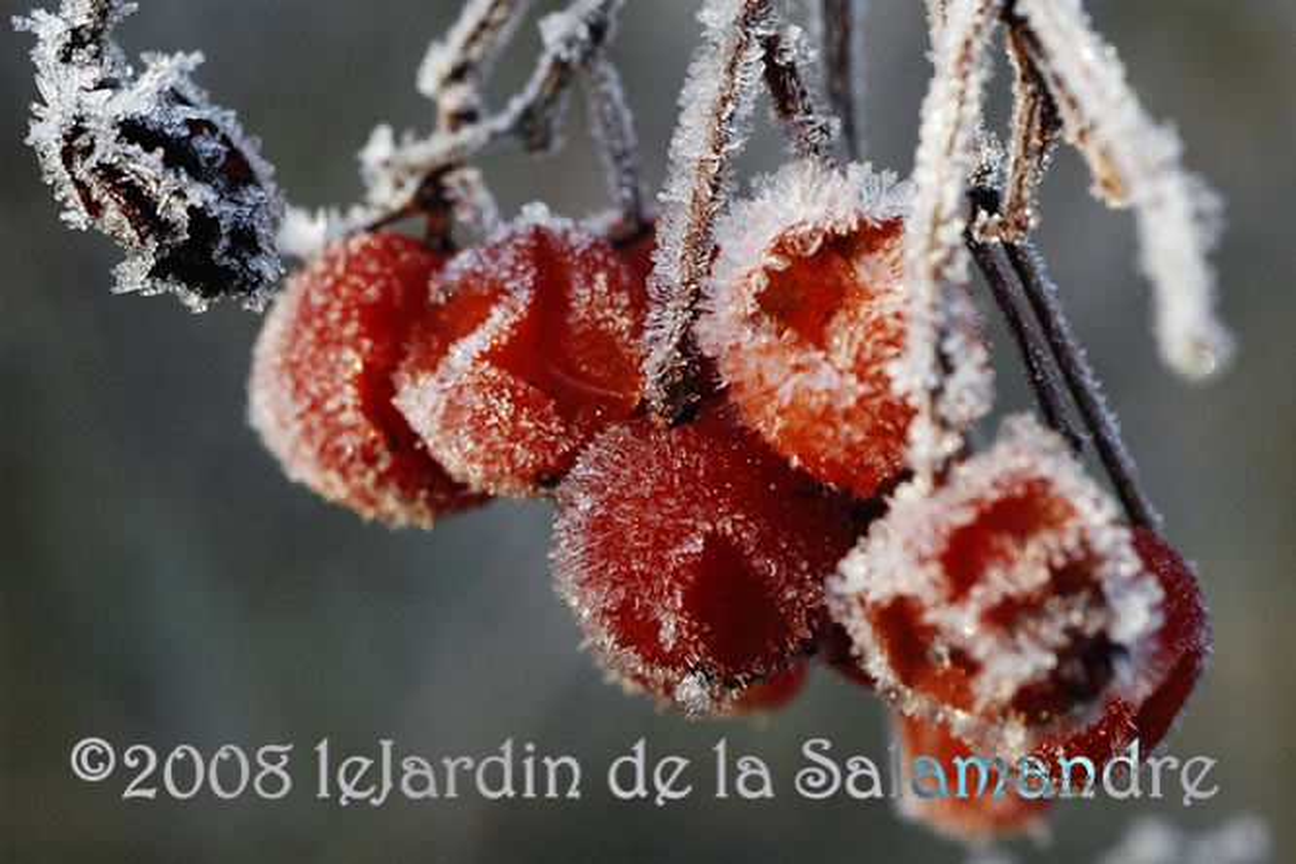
please estimate depth for the cluster of red berry seen at 742,473
Measure in m. Roughly is fine. Answer in JSON.
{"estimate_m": 0.06}
please estimate depth for point 1123,608
Measure in m. Roughly is fine. Answer in JSON.
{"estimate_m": 0.05}
please estimate depth for point 763,557
Measure in m. Roughly is fine. Answer in JSON.
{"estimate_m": 0.06}
please estimate depth for point 841,434
Measure in m. Roughly is fine. Answer in JSON.
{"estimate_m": 0.05}
please estimate depth for point 777,423
Measure in m. Roughly is fine. Answer in JSON.
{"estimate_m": 0.06}
